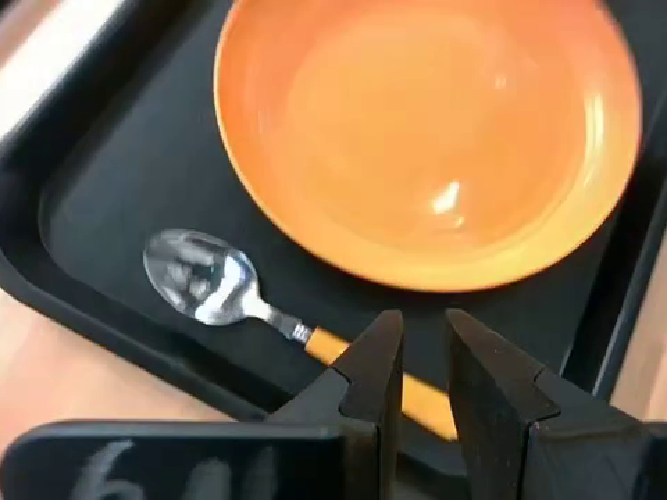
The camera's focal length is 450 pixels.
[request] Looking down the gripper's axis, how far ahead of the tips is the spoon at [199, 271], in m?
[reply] 0.12
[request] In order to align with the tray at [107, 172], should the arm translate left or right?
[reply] left
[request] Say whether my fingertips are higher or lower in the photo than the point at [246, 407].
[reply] higher
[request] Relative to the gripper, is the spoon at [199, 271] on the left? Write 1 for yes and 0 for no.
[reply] 1
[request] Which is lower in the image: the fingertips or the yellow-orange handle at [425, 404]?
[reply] the yellow-orange handle at [425, 404]
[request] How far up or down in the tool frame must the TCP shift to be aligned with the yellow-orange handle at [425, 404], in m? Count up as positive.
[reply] -0.10
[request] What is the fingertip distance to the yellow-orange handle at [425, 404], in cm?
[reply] 15
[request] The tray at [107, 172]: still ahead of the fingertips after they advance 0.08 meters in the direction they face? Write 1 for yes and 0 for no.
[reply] 1
